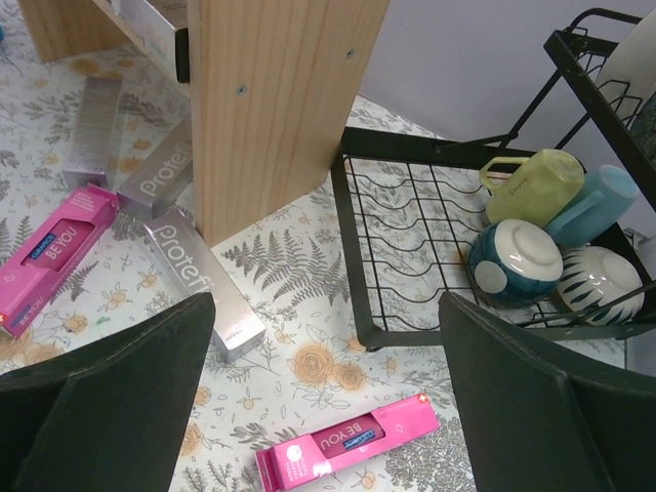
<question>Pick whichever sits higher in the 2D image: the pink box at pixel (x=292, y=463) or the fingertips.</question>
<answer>The fingertips are higher in the 2D image.</answer>
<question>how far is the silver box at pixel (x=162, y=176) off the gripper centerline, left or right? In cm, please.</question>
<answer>Lining my fingers up with the silver box at pixel (x=162, y=176) takes a sideways move of 19 cm to the left.</answer>
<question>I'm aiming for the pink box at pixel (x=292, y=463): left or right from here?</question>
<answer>To grasp the pink box at pixel (x=292, y=463), the jaws have to slide left.</answer>
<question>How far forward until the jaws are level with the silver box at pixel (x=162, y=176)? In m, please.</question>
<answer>For the fingertips to be even with the silver box at pixel (x=162, y=176), the arm must advance 0.28 m.</answer>
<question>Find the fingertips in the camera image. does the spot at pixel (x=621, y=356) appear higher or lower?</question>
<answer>The spot at pixel (x=621, y=356) is lower in the camera image.</answer>
